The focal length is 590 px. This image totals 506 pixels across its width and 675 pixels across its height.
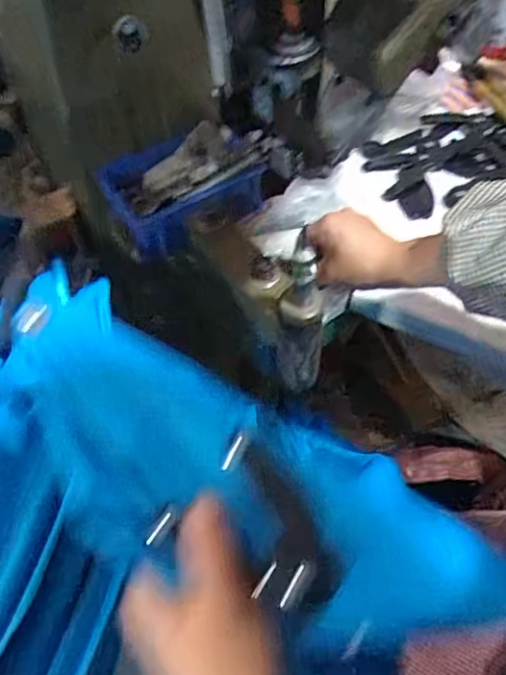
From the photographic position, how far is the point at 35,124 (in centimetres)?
63.8

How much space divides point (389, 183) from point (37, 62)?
42.7cm

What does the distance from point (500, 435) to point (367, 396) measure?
10.61 inches

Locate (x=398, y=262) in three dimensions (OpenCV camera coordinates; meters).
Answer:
(0.126, -0.064, 0.515)

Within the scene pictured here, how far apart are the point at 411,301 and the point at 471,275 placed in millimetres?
184

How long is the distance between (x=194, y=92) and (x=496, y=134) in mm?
434

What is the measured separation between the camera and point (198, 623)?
26.7 cm

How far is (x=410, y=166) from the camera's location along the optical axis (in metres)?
0.768

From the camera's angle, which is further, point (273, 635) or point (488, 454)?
point (488, 454)

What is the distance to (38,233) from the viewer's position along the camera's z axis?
24.21 inches

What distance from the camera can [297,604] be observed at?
0.923ft

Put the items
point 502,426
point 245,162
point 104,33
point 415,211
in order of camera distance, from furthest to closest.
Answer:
point 502,426 > point 415,211 > point 245,162 > point 104,33

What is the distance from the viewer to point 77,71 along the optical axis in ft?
1.843

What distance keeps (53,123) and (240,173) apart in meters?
0.229

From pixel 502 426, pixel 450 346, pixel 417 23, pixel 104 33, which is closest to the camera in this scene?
pixel 417 23

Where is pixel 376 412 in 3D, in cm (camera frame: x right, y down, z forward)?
(26.4, 16.1, 126.9)

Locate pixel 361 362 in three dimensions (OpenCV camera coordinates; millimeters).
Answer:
(230, 54, 1266)

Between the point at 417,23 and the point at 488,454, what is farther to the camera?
the point at 488,454

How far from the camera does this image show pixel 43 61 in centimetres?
55.3

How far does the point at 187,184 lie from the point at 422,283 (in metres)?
0.240

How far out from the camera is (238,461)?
289 mm

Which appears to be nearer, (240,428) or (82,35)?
(240,428)

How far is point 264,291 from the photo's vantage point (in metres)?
0.499
